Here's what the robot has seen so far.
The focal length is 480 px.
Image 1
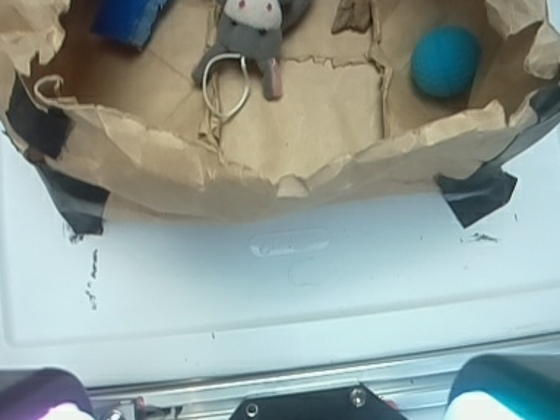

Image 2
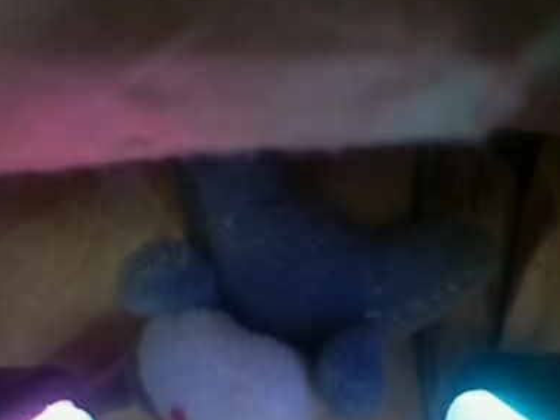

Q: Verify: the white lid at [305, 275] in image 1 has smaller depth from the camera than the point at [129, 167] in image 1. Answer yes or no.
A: no
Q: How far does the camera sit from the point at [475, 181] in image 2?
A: I'd estimate 9.5 centimetres.
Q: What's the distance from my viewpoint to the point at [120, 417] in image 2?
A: Depth: 10.1 centimetres.
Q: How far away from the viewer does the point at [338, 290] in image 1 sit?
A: I'd estimate 29.4 centimetres.
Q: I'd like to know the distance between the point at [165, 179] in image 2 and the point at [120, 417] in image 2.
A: Just about 5.3 centimetres.
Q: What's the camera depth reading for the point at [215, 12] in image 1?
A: The depth is 30.5 centimetres.
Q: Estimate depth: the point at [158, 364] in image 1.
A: The camera is 28.6 centimetres from the point at [158, 364] in image 1.
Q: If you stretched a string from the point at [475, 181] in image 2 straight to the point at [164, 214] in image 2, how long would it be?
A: Close to 6.1 centimetres.
